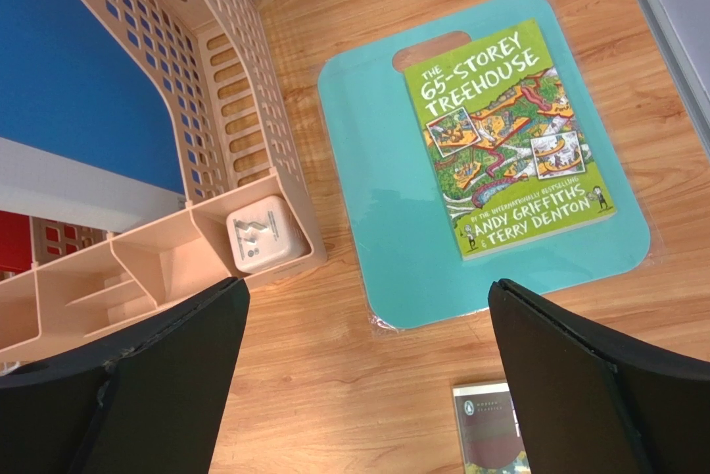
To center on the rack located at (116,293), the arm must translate left.
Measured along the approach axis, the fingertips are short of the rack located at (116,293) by 5.1 in.
